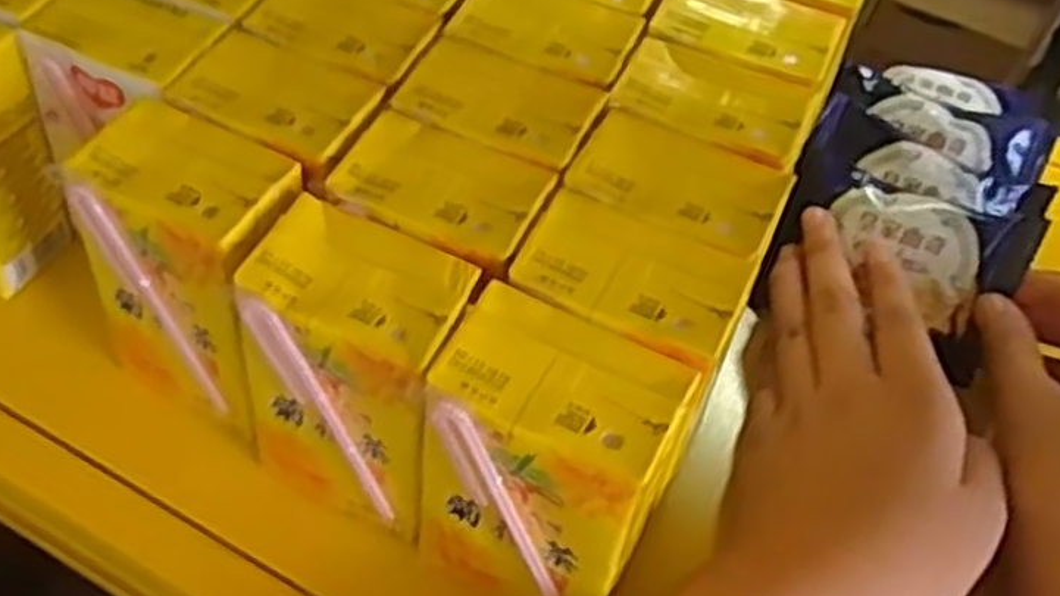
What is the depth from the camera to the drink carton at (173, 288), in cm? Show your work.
Opposite edges: (184, 110), (184, 405)
Physical size across the line of sight ≈ 10.1 cm
Size in the image = 405 - 110 = 295 px
Focal length ≈ 1070 px
Distance from the camera = focal length × physical size / size in the image = 1070 × 10.1 / 295 = 36.6 cm
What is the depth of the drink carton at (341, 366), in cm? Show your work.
Opposite edges: (372, 222), (306, 487)
Physical size across the line of sight ≈ 8.8 cm
Size in the image = √((372 - 306)² + (487 - 222)²) = 273 px
Distance from the camera = focal length × physical size / size in the image = 1070 × 8.8 / 273 = 34.5 cm
